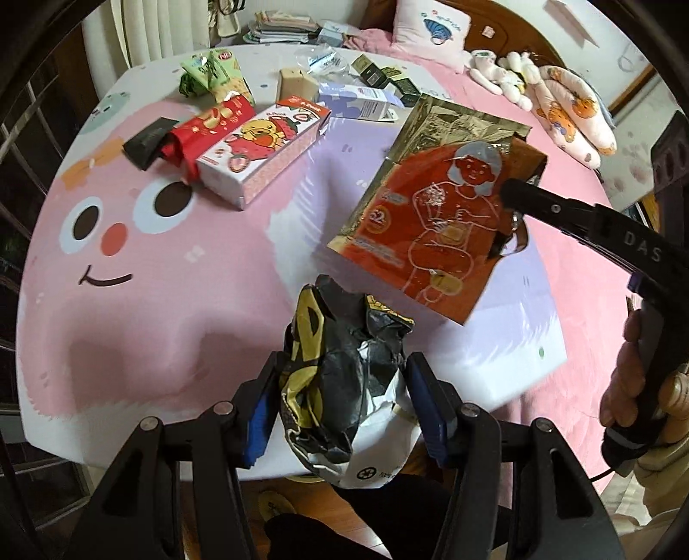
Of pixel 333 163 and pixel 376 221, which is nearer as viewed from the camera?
pixel 376 221

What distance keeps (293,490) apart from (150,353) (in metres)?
0.771

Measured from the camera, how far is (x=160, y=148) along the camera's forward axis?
196 millimetres

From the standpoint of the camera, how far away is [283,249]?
20.6 cm

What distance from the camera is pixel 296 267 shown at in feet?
0.668

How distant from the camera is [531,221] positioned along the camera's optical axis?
53.1cm

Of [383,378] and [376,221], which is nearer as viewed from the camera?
[383,378]

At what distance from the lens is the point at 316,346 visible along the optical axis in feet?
0.269

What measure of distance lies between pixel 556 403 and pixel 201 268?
0.653 metres

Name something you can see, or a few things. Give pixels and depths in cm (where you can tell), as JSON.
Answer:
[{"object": "green packet", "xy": [207, 73]}, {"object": "pouch", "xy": [431, 207], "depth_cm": 16.2}, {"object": "red box", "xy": [203, 129], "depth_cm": 17.2}, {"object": "strawberry carton", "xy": [263, 151], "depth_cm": 18.5}]

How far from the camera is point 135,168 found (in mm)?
194

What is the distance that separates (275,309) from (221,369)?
0.060 m

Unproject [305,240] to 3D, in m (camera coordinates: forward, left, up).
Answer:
(0.213, 0.031, 0.041)

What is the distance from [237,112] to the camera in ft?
0.638

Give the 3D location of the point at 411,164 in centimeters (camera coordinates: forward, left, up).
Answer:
(17.0, -4.8, 9.0)

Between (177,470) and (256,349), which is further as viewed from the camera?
(256,349)

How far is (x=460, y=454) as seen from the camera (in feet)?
0.203

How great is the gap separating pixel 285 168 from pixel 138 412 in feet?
0.816
